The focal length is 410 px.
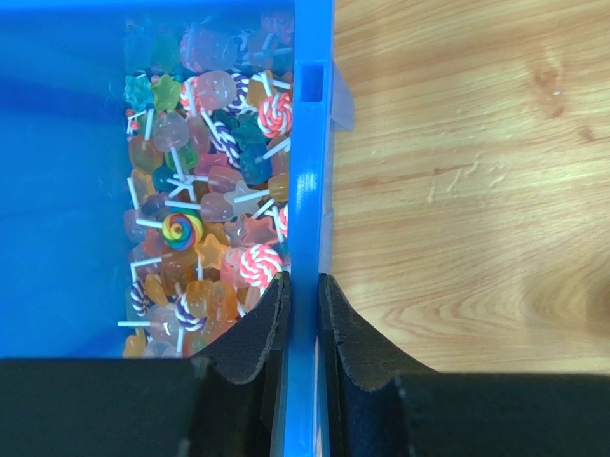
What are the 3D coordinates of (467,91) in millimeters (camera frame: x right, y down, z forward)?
(87, -73, 218)

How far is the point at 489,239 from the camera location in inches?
8.99

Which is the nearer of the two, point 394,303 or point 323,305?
point 323,305

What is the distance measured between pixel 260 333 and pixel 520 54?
20.4cm

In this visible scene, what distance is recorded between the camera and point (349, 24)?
0.224 meters

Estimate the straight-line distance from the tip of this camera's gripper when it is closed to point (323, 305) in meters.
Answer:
0.029

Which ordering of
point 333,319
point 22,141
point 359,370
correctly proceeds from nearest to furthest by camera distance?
point 359,370 < point 333,319 < point 22,141

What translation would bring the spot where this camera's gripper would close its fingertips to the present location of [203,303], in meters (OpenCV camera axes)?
(-0.060, 0.023, 0.092)

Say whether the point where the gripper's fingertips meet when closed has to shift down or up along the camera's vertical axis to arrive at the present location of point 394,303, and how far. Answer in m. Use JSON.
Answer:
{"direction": "down", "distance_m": 0.024}

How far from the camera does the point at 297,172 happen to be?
0.428 ft

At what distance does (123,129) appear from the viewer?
0.777ft

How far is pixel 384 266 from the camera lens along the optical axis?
0.243m

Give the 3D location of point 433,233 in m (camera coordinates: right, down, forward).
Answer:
(0.073, 0.003, 0.234)

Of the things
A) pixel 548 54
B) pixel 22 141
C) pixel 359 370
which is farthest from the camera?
pixel 548 54

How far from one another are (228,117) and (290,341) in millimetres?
141

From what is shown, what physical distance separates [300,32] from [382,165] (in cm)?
12.2

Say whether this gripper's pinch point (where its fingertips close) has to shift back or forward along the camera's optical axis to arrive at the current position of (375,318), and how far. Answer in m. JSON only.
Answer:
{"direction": "forward", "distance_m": 0.100}

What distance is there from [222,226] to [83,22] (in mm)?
118

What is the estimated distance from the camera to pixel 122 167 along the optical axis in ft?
0.781

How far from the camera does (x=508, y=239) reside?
226mm

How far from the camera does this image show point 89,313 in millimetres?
216

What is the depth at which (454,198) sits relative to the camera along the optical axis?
0.229 meters

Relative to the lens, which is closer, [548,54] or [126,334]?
[548,54]

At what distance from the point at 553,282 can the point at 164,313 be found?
0.731ft

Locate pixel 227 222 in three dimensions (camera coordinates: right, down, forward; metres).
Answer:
(-0.044, -0.003, 0.236)

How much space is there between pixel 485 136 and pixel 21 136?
8.80 inches
